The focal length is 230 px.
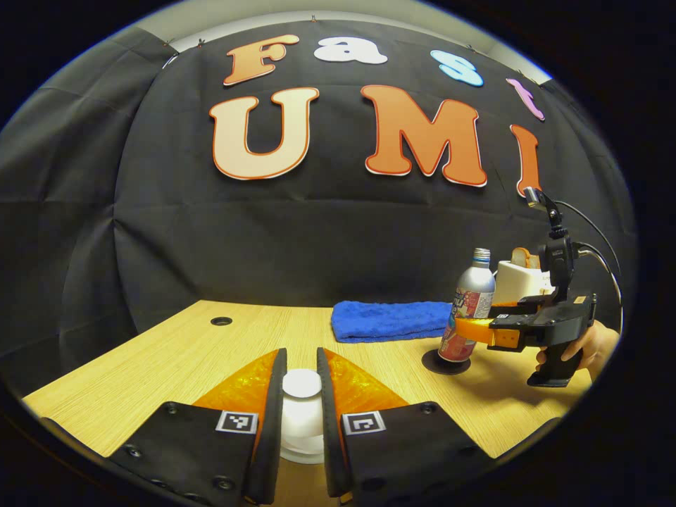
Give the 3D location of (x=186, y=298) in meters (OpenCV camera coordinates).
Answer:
(-0.475, 0.164, 0.586)

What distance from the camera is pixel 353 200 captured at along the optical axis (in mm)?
555

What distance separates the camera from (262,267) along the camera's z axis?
1.920 ft

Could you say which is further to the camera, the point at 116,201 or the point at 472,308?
the point at 116,201

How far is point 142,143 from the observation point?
0.424m

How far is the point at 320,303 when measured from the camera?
0.624 metres

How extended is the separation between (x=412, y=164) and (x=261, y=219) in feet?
1.402

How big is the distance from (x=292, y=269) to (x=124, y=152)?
72.1cm

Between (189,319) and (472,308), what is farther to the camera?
(189,319)

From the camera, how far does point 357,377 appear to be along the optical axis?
0.108 m

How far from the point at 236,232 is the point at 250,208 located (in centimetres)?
8.3

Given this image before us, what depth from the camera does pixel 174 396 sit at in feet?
0.617

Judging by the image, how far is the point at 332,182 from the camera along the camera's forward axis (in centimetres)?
54.1

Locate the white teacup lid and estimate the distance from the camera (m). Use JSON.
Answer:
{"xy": [301, 415], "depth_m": 0.078}

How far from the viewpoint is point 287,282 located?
602 mm

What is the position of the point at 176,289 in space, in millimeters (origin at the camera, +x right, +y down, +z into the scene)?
(-501, 130, 564)

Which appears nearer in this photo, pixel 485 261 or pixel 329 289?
pixel 485 261

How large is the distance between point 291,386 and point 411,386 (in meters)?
0.275

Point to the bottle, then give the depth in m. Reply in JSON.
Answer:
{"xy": [467, 306], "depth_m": 0.295}
